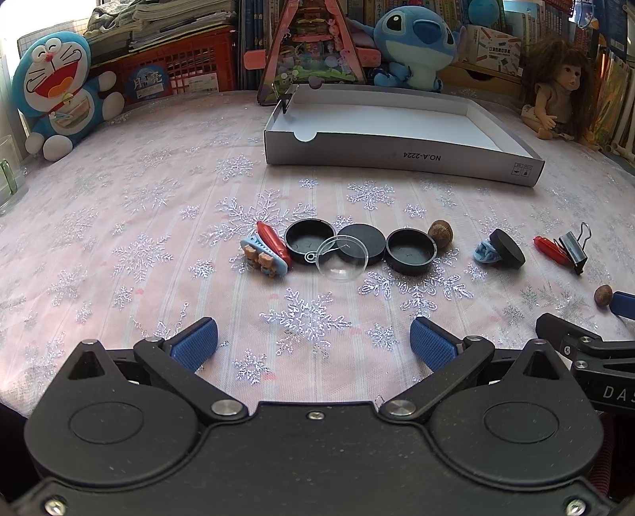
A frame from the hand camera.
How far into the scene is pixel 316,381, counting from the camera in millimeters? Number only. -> 132
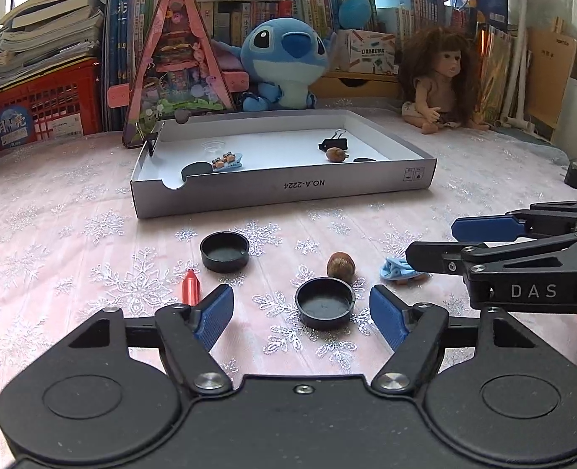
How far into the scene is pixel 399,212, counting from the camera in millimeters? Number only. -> 277
